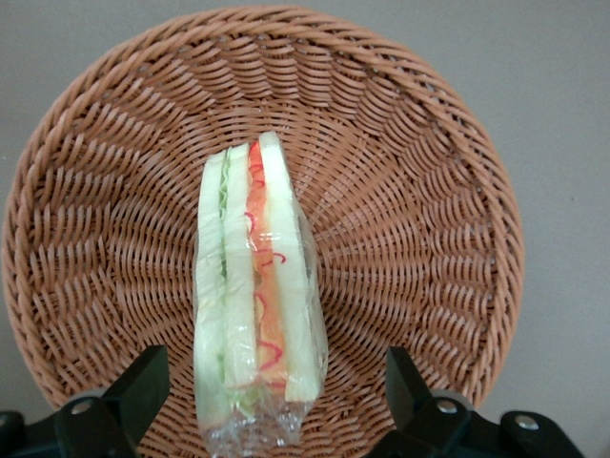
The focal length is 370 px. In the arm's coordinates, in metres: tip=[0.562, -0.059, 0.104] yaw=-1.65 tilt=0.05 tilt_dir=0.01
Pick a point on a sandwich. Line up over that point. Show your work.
Sandwich: at (255, 297)
Going straight down, the gripper lands at: (280, 352)
Error right in the image ~ -0.009 m
Error up in the image ~ 0.028 m
Image right, in the arm's axes = (cos(yaw), sin(yaw)) = (cos(-1.65), sin(-1.65)) = (-0.079, -0.997)
Image up, in the arm's axes = (-sin(yaw), cos(yaw)) = (0.997, -0.079)
Move = error right * image right + error up * image up = -0.009 * (-0.079, -0.997) + 0.028 * (0.997, -0.079) = (0.029, 0.007) m
New position = tip + move = (0.562, -0.059) + (0.029, 0.007) = (0.591, -0.052) m
Distance to move = sqrt(0.029**2 + 0.007**2) = 0.030 m
Lined up before the move (within 0.02 m)? 0.030 >= 0.02, so no
